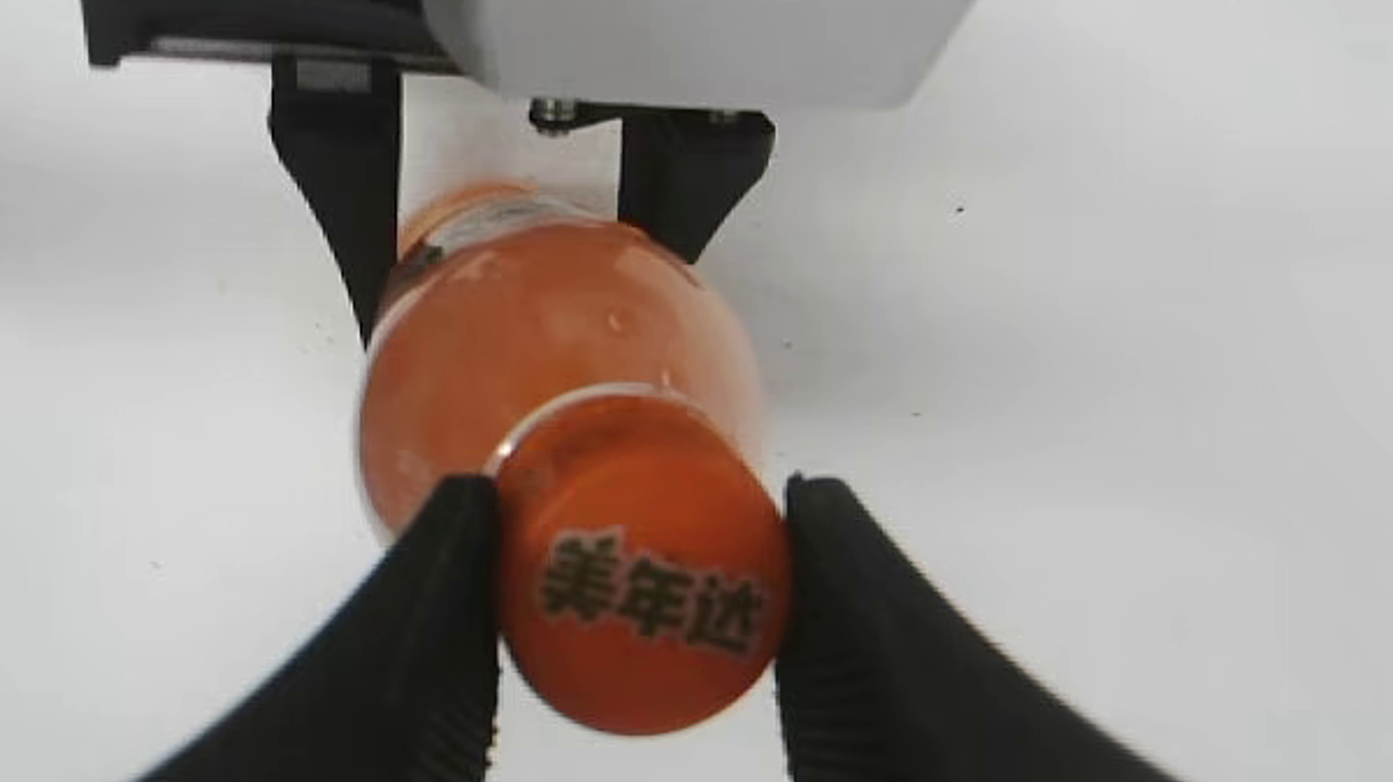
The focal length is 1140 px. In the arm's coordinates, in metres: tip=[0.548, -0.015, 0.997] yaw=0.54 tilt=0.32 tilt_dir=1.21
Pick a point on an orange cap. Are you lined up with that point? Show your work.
Orange cap: pixel (644, 592)
Where the gripper would land: (644, 571)
Gap right in the image ≈ -0.005 m
Gap up in the image ≈ 0.005 m
Image right, in the arm's axes = (cos(yaw), sin(yaw)) = (cos(0.54), sin(0.54)) = (0.858, 0.514)
Image up, in the arm's axes = (-sin(yaw), cos(yaw)) = (-0.514, 0.858)
Move = gap right · image right + gap up · image up = -0.005 · (0.858, 0.514) + 0.005 · (-0.514, 0.858) = (-0.007, 0.002) m
Goal = tip + move = (0.548, -0.015) + (-0.007, 0.002) = (0.541, -0.013) m
Length of the move = √((-0.007)² + 0.002²) = 0.007 m
Lined up (within 0.02 m)? 0.007 < 0.02, so yes
